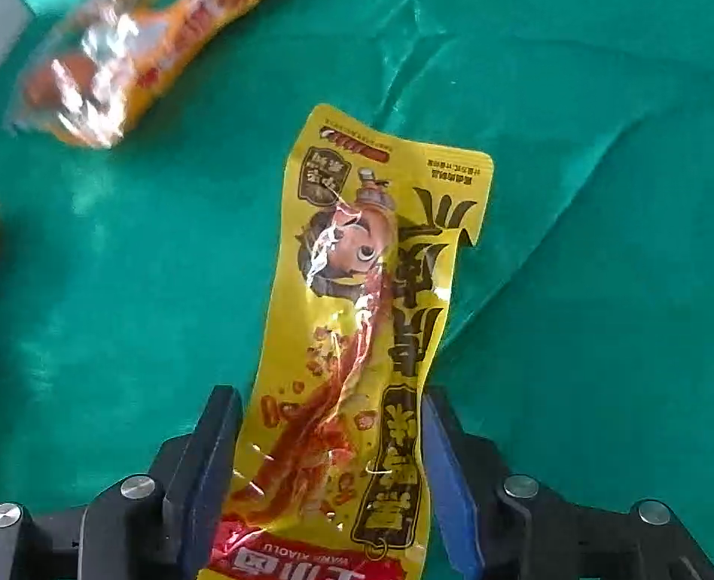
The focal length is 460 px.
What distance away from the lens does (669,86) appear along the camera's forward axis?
16.9 centimetres

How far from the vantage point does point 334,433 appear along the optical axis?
0.395 feet

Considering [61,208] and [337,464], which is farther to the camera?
[61,208]

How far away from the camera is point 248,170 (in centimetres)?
19.4

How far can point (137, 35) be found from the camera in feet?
0.70

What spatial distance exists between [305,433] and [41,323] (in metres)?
0.16

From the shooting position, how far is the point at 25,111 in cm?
22.6

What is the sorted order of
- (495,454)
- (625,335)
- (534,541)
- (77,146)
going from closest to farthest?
(534,541)
(495,454)
(625,335)
(77,146)

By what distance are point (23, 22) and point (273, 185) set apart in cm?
41.2

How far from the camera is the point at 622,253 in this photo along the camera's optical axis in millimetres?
152

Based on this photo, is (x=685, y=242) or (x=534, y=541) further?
(x=685, y=242)

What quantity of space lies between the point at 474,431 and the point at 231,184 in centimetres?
14.0

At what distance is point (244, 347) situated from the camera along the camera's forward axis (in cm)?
16.8

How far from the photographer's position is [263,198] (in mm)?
188

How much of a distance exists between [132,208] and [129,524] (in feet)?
0.57

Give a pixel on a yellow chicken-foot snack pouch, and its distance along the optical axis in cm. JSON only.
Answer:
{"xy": [368, 329], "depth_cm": 12.2}

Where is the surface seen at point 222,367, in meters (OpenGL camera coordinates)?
(-0.050, -0.029, -0.167)

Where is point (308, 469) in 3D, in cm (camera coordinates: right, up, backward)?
(-1.3, -4.8, -11.9)
